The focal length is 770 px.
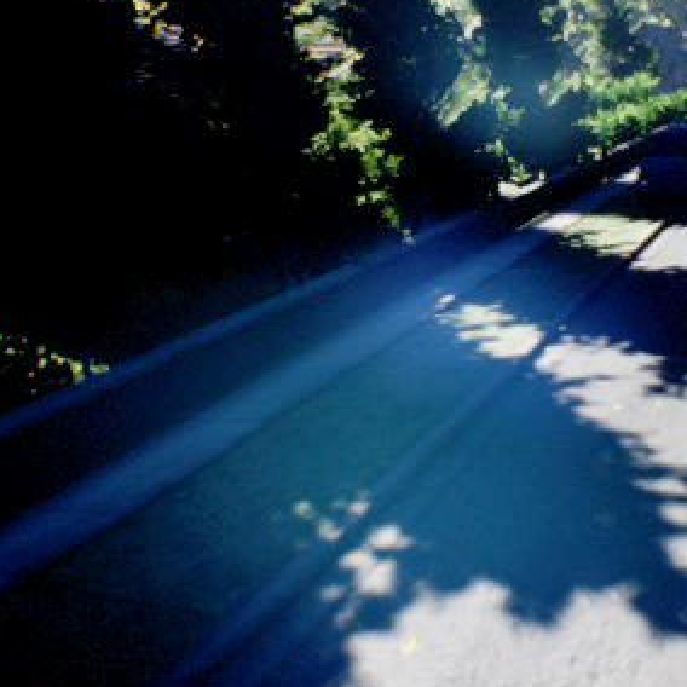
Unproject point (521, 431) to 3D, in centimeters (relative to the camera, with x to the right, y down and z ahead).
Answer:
(161, 76, 697)

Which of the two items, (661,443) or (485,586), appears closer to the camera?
(485,586)

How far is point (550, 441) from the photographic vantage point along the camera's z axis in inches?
262

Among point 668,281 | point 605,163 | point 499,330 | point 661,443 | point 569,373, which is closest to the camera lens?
point 661,443

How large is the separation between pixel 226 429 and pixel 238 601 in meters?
3.22

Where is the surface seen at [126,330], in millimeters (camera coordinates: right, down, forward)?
(-2168, -227, 8798)

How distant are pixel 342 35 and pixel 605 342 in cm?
849

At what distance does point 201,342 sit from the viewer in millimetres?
9508

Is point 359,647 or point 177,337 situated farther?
point 177,337

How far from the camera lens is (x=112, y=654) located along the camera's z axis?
17.2 ft

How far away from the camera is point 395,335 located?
10483mm

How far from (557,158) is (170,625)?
17.9 m

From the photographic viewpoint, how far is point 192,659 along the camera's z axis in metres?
4.98

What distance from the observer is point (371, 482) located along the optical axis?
256 inches

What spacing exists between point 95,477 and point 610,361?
511cm

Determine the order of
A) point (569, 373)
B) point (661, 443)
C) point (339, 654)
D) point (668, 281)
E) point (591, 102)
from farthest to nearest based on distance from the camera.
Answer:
point (591, 102) → point (668, 281) → point (569, 373) → point (661, 443) → point (339, 654)

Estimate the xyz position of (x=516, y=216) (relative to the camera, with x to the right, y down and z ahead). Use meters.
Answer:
(3.88, -2.83, 16.73)

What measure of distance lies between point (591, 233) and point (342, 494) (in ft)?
32.2

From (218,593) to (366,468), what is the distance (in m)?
1.65

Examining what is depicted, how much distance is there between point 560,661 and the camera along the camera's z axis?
424 centimetres

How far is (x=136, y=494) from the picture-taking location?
24.5 ft

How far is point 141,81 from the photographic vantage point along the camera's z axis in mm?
15624

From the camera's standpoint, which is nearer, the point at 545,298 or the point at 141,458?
the point at 141,458
